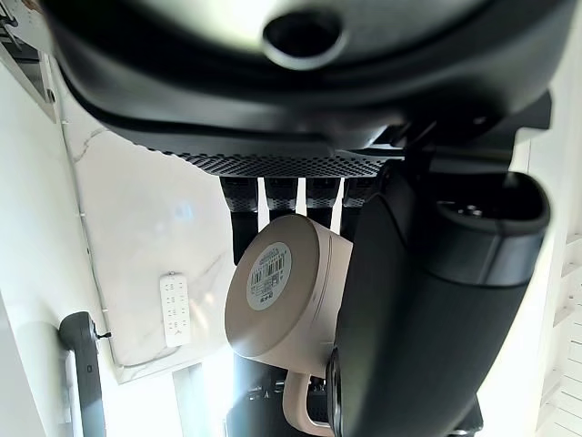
Please tell me the depth of the surface at column 293, row 233 as seen from the camera. -> About 11.4cm from the camera.
Which of these two is further from the camera: the surface at column 317, row 216, the surface at column 154, row 301? -> I'd go with the surface at column 154, row 301.
Compute the depth of the surface at column 468, row 399 in camera coordinates. -> 6.3cm from the camera.
The surface at column 265, row 344 is how far from the camera? -> Roughly 10.3cm from the viewpoint.
